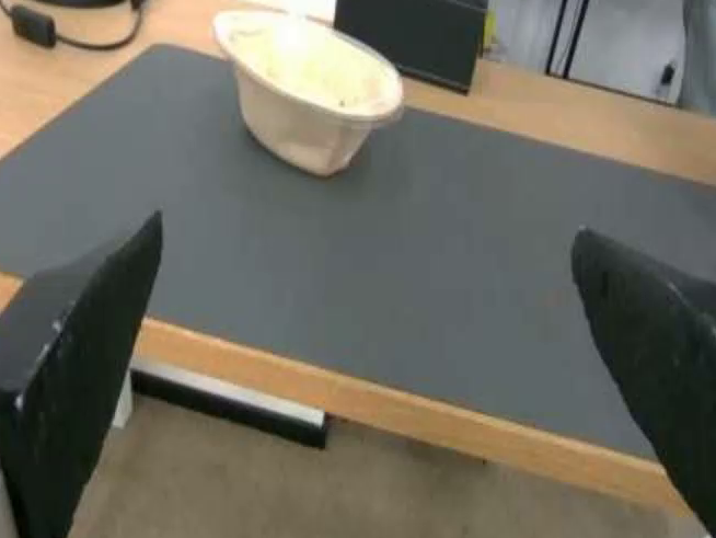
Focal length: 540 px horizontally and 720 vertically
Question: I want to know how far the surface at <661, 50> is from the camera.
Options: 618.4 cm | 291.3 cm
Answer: 291.3 cm

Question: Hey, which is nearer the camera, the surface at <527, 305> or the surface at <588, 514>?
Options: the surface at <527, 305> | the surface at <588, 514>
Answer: the surface at <527, 305>

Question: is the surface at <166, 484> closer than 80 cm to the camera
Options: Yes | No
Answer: No

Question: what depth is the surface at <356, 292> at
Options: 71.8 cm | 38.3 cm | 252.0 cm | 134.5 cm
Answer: 38.3 cm

